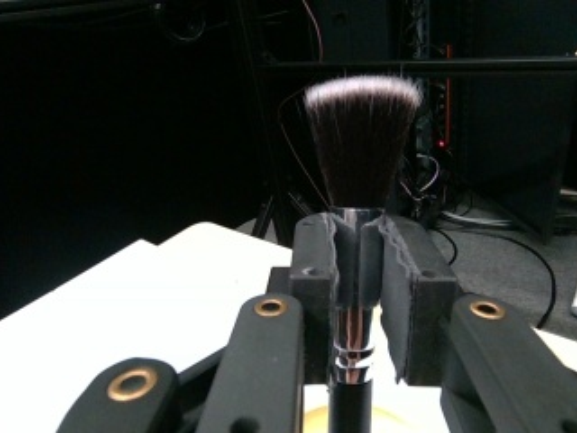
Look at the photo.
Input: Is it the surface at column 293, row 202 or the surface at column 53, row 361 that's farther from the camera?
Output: surface at column 293, row 202
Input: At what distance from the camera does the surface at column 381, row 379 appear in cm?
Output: 29.8
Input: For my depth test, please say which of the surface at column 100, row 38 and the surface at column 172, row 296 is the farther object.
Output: surface at column 100, row 38
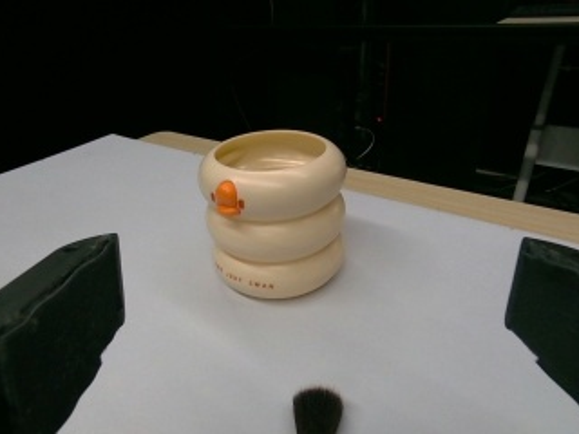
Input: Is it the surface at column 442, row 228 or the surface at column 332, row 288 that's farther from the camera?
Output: surface at column 442, row 228
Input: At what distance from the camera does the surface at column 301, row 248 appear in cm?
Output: 25.9
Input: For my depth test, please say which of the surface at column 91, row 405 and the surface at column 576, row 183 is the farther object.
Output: surface at column 576, row 183
